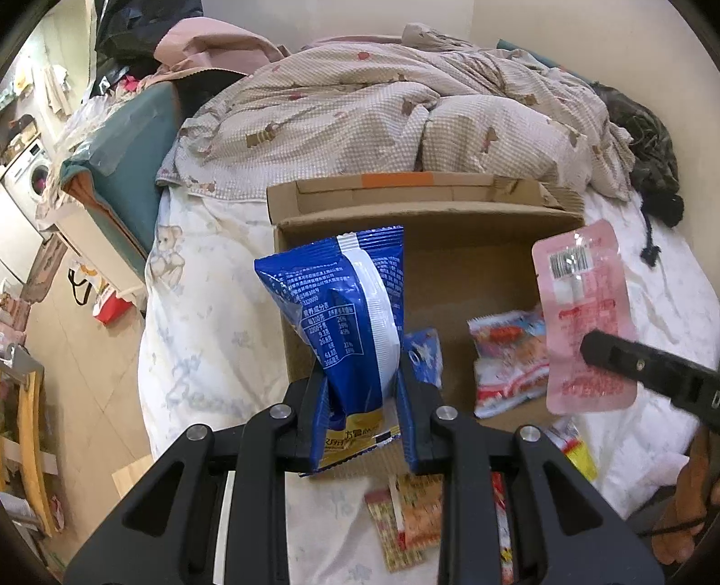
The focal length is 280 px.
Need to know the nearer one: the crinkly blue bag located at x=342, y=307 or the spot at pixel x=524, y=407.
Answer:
The crinkly blue bag located at x=342, y=307.
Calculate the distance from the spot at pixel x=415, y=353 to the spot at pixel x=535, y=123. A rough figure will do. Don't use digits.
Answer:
Four hundred twenty-three millimetres.
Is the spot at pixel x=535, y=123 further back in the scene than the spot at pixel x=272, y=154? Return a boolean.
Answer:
False
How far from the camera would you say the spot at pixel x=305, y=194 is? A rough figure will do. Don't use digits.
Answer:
Three hundred thirty-five millimetres.
